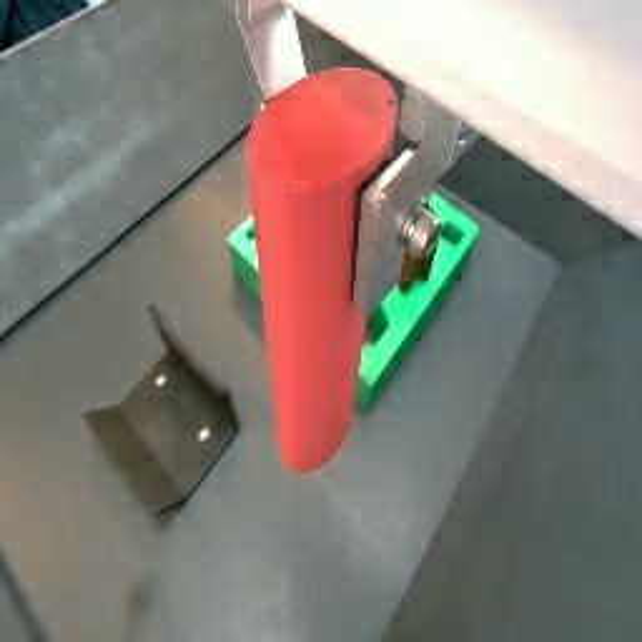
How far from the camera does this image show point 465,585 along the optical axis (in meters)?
0.328

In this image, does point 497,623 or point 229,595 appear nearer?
point 497,623

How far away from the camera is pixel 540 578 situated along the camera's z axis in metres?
0.293

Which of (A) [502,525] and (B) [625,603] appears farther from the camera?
(A) [502,525]

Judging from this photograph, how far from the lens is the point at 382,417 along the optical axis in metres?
0.442

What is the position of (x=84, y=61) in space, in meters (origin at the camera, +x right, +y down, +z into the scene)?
(-0.316, -0.268, 0.532)

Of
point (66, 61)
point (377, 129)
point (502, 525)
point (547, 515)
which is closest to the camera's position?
point (377, 129)

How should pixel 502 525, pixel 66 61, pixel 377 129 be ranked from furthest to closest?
pixel 66 61 → pixel 502 525 → pixel 377 129

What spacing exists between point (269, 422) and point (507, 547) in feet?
0.814

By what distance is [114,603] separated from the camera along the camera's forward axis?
0.363 m

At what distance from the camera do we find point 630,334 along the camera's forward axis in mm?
383

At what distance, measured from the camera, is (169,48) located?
59.2 centimetres

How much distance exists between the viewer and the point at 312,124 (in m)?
0.118

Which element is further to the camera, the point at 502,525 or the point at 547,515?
the point at 502,525

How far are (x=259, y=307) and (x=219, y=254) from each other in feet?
0.300

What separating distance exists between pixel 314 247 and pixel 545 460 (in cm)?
33.7

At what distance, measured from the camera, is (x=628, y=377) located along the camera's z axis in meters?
0.354

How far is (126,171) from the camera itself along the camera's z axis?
558mm

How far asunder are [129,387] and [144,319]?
0.237 feet

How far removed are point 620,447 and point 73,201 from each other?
64.2 cm

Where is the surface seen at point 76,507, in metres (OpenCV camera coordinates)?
(-0.244, 0.144, 0.399)

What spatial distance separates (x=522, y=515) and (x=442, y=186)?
1.279 feet

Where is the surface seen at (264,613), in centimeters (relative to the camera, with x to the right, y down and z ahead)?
(-4.5, 20.3, 36.0)
